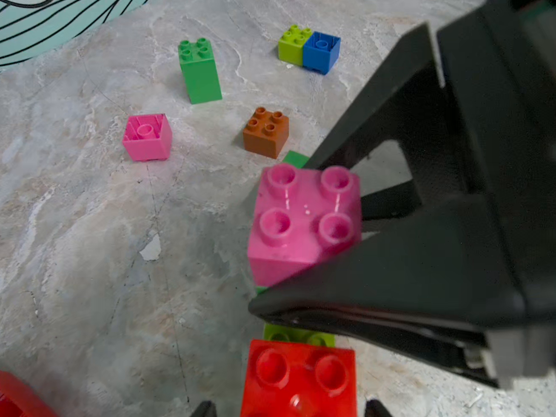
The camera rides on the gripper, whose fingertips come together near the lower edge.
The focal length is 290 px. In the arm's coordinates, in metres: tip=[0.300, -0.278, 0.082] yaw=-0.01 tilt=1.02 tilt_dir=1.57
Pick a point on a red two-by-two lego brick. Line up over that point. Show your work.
Red two-by-two lego brick: at (298, 413)
Where the gripper would land: (290, 407)
Gap right in the image ≈ 0.002 m
Gap up in the image ≈ -0.002 m
Image right, in the arm's axes = (cos(yaw), sin(yaw)) = (cos(-0.01), sin(-0.01)) = (1.000, -0.010)
Image up, in the arm's axes = (-sin(yaw), cos(yaw)) = (0.010, 1.000)
Move = gap right * image right + gap up * image up = 0.002 * (1.000, -0.010) + (-0.002) * (0.010, 1.000) = (0.002, -0.002) m
Goal = tip + move = (0.300, -0.278) + (0.002, -0.002) = (0.302, -0.280) m
Length of the move = sqrt(0.002^2 + (-0.002)^2) = 0.003 m
Lined up to begin with (within 0.02 m)? 0.003 < 0.02, so yes
